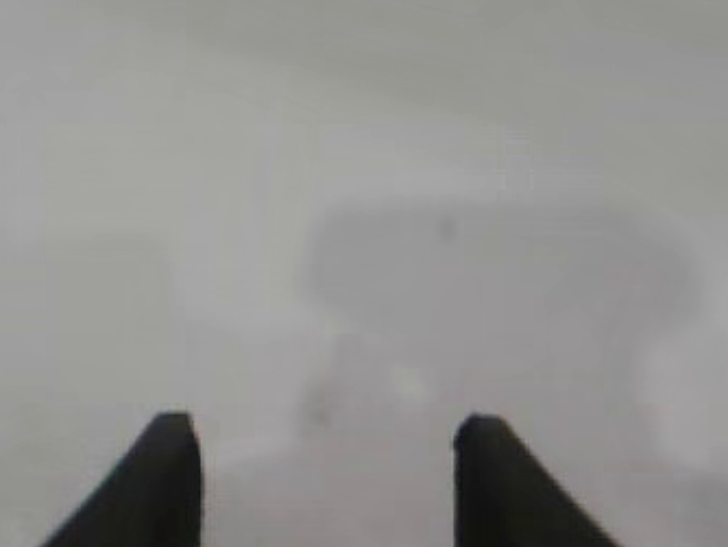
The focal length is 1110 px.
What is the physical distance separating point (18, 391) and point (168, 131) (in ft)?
0.256

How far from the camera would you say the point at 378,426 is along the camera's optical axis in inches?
10.98

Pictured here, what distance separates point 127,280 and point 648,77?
0.143m

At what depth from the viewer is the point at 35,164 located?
29.8cm

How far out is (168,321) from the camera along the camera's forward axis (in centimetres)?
28.8

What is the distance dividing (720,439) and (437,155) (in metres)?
0.096

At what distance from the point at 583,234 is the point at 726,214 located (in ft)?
0.112

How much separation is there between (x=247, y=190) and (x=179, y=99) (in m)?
0.032

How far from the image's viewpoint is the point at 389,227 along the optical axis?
284 mm

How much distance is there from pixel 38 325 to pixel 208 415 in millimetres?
52

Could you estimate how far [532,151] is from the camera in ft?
0.924

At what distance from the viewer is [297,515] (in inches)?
10.98

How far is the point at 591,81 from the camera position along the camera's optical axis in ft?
0.924

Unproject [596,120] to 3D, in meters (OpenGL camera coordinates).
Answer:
(0.058, 0.038, -0.280)

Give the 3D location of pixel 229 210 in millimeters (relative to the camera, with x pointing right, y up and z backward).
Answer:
(-35, 16, -290)

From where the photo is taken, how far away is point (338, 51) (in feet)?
0.955

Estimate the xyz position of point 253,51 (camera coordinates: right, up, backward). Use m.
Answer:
(-0.029, 0.059, -0.294)

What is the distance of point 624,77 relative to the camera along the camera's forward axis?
281 mm
